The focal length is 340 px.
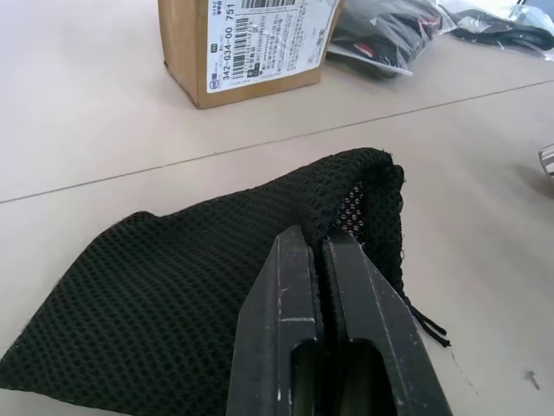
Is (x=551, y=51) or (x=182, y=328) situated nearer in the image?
(x=182, y=328)

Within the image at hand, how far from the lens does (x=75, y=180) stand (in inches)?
7.63

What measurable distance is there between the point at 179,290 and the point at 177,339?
0.062ft

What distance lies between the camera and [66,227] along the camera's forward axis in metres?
0.17

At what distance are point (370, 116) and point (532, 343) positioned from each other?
0.20 metres

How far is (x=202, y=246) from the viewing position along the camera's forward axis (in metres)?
0.14

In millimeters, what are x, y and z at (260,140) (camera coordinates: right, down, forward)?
(-12, -51, 252)

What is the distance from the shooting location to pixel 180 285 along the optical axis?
0.13 meters

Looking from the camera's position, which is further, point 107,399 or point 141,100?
point 141,100

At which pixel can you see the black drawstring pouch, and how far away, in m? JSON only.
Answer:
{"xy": [200, 294], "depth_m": 0.119}

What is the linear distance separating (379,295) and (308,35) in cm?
26.8

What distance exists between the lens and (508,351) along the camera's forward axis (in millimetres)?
168

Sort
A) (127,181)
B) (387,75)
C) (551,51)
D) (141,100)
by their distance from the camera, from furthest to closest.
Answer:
1. (551,51)
2. (387,75)
3. (141,100)
4. (127,181)

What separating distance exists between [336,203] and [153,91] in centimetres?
23.3

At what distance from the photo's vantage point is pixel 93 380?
0.371ft

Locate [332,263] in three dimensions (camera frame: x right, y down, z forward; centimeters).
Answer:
(1.2, 1.1, 7.3)

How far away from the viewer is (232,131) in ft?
0.83

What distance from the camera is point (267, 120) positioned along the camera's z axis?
0.27 metres
